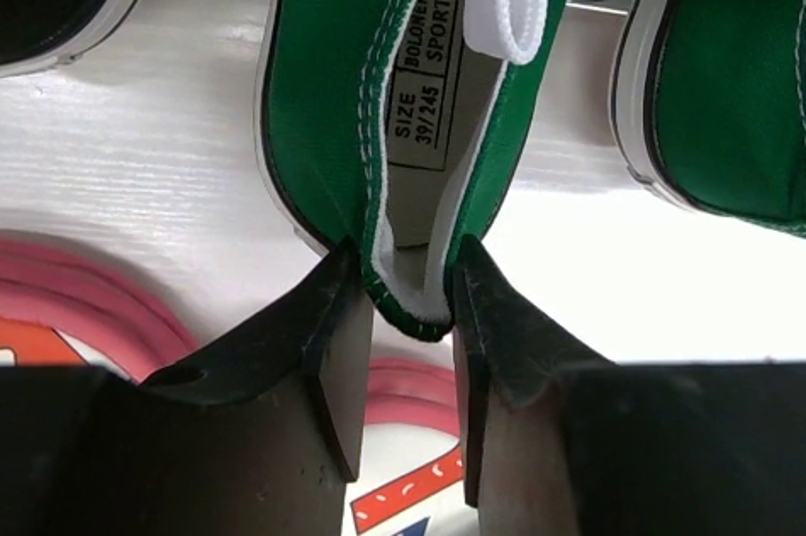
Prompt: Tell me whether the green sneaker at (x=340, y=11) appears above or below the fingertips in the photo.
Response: above

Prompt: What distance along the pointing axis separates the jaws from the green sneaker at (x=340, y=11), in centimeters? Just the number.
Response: 2.9

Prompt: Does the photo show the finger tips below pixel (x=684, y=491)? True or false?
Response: false

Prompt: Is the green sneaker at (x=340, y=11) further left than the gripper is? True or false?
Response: true

